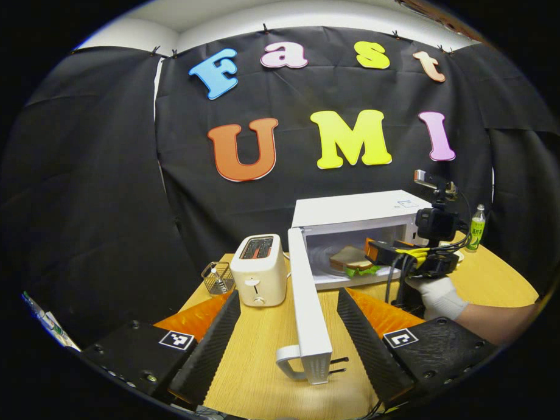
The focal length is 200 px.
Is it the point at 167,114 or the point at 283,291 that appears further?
the point at 167,114

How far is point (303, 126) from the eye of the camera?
786mm

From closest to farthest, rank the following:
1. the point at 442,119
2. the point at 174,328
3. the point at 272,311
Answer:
the point at 174,328 < the point at 272,311 < the point at 442,119

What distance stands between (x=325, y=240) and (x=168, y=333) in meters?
0.63

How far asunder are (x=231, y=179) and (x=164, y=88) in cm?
72.9

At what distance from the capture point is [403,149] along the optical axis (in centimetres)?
74.6

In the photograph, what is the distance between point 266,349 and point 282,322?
0.10 m

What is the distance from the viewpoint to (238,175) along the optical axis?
0.81m

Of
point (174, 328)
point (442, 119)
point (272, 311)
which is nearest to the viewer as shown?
point (174, 328)

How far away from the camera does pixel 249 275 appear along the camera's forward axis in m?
0.44

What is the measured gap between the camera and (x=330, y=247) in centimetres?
65.6

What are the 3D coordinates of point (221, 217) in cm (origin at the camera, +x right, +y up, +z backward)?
(-26.3, -3.5, -84.1)

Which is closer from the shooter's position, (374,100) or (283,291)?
(283,291)

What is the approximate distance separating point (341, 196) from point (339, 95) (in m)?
0.56

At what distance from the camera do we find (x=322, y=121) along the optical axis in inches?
30.63

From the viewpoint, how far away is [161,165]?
777 mm

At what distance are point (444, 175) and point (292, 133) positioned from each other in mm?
812

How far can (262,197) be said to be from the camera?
2.742 ft

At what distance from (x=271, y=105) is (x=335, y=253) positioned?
2.471 ft

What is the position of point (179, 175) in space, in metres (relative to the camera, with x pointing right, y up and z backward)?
(-0.458, 0.179, -0.786)

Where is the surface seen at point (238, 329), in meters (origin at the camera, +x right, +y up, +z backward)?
(-0.111, -0.344, -0.403)

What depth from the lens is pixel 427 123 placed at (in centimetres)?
66.3
